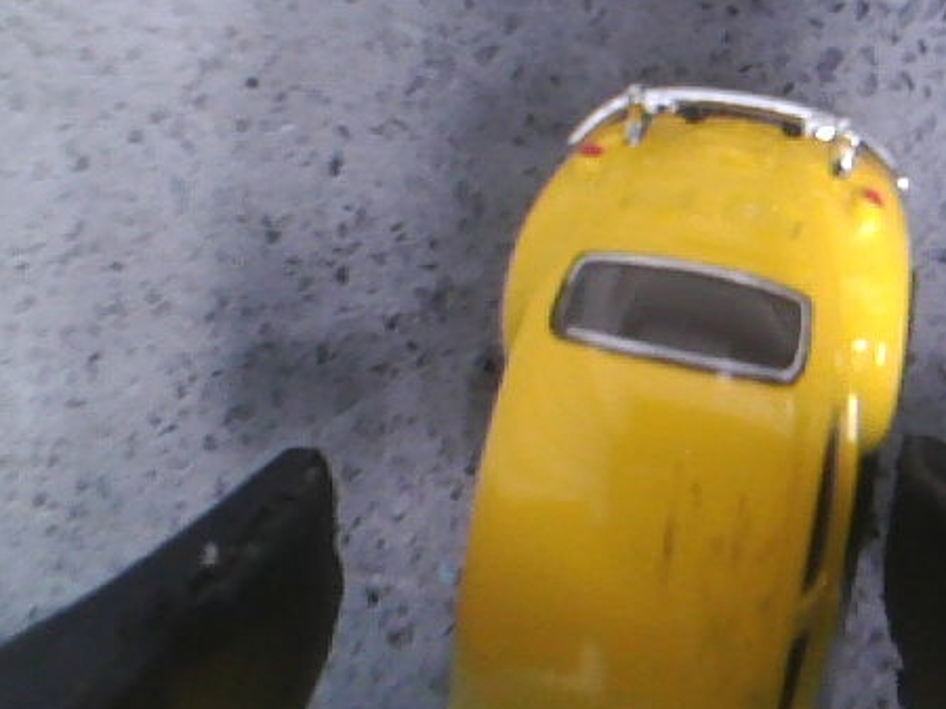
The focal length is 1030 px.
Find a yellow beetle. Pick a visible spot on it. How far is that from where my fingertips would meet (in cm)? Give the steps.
Where the fingertips would meet: pixel (599, 568), depth ≈ 11.6 cm
Yellow beetle: pixel (707, 299), depth ≈ 9.8 cm
Forward = object depth - fingertip depth = 9.8 - 11.6 = -1.8 cm
Right of the fingertips ≈ 1.0 cm
Down from the fingertips ≈ -3.1 cm
Total distance = √(forward² + right² + down²) = √((-1.8)² + 1.0² + (-3.1)²) = 3.7 cm
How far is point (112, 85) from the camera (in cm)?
15.5
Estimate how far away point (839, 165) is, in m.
0.11
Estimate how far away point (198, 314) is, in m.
0.15
